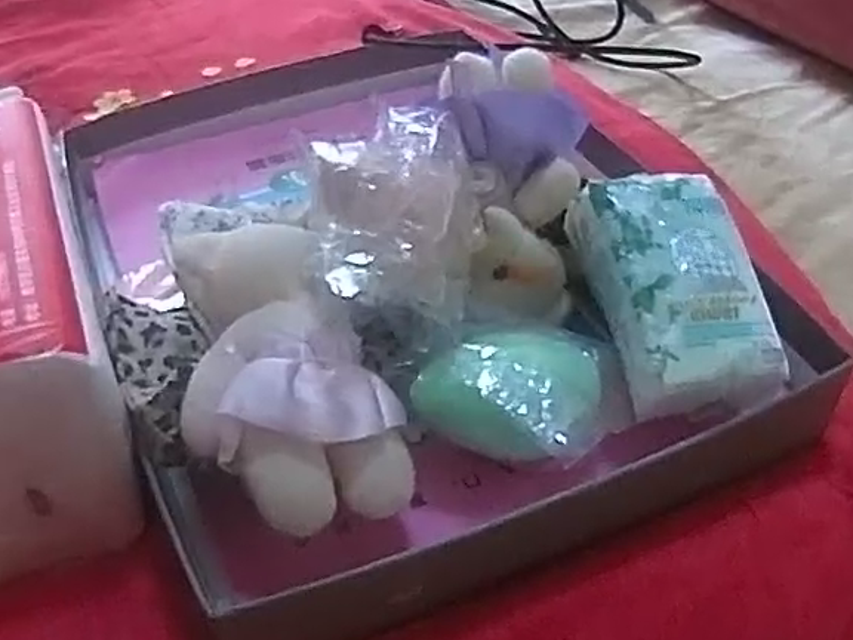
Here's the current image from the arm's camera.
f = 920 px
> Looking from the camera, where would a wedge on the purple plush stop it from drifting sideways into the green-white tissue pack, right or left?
Right.
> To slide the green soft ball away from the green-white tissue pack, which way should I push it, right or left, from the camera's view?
Left.
